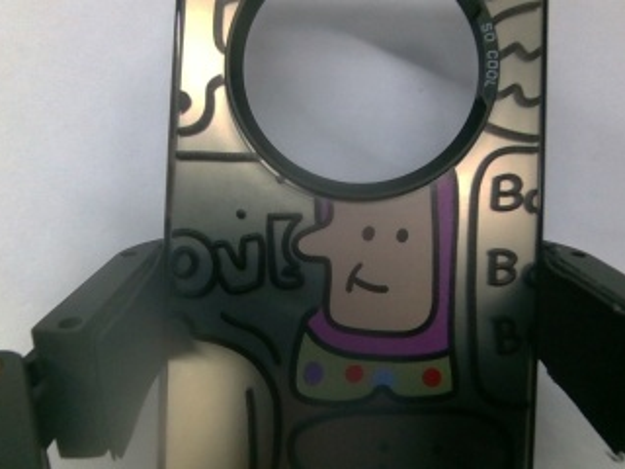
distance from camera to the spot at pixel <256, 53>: 0.086 meters
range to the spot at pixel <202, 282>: 0.076 meters
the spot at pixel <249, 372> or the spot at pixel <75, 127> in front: the spot at pixel <249, 372>
